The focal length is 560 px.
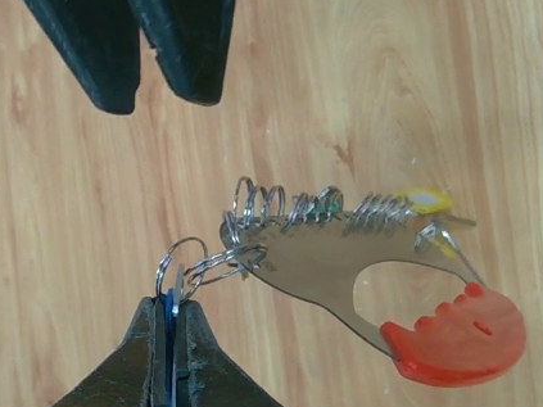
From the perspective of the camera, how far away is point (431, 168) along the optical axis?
1.166 feet

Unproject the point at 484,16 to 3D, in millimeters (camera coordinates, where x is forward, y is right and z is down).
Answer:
(346, 118, -105)

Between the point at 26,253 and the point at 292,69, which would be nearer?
the point at 292,69

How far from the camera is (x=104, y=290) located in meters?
0.493

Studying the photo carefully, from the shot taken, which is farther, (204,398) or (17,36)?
(17,36)

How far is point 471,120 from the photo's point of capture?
346 millimetres

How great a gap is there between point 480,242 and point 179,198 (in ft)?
0.741

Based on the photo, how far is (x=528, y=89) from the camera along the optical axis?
33.3cm

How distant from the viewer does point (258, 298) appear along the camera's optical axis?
411 millimetres

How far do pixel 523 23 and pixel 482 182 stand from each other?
8.8cm

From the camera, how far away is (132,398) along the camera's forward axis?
80 mm

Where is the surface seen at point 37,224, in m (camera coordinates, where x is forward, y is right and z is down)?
(0.546, -0.243, 0.021)

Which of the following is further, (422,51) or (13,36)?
(13,36)

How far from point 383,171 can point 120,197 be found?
0.237 m

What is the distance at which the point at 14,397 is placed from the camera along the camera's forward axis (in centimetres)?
55.9

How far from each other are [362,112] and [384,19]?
5.8 centimetres

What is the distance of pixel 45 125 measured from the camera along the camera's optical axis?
545 millimetres
